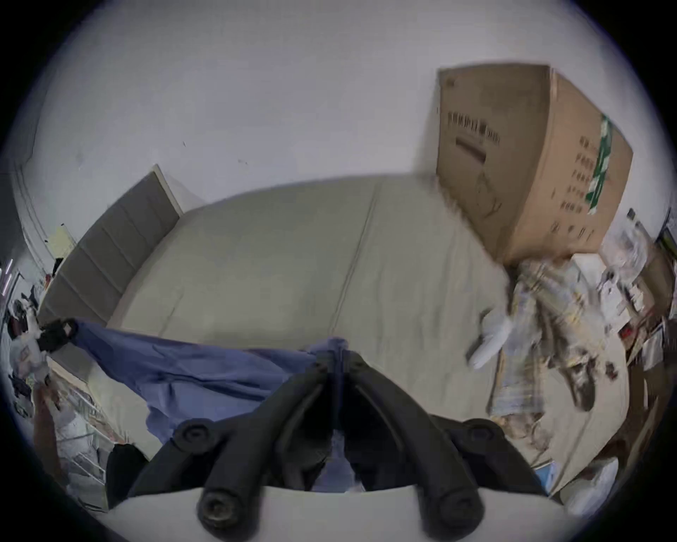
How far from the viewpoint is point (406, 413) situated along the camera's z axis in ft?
0.17

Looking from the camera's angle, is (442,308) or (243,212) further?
(243,212)

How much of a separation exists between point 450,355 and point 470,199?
493mm

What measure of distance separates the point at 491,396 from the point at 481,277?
271mm

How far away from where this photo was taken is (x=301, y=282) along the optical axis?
0.46 metres

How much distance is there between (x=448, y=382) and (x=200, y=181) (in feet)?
4.37

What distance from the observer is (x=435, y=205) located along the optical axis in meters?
0.61

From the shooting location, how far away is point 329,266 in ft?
1.57

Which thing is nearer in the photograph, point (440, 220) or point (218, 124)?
point (440, 220)

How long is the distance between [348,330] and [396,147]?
2.620 feet

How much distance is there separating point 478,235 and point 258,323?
631mm

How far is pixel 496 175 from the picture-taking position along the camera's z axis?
366 mm

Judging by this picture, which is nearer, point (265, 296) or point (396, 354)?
point (396, 354)

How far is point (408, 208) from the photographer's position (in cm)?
61.2

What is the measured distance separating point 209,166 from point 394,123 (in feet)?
3.04

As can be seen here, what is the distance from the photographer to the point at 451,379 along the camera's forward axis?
272mm

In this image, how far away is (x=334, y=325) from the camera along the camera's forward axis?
1.229ft

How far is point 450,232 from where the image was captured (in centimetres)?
51.4

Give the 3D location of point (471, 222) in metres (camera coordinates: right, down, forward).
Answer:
(0.419, -0.155, 0.529)

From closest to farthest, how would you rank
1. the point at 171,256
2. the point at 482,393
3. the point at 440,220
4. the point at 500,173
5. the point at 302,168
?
the point at 482,393 → the point at 500,173 → the point at 440,220 → the point at 171,256 → the point at 302,168

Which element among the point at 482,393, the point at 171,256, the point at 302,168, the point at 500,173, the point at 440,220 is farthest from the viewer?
the point at 302,168

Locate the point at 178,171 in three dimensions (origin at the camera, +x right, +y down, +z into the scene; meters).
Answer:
(-0.924, -0.576, 0.818)

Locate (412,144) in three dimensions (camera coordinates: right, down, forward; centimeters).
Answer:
(32.5, -56.0, 73.2)
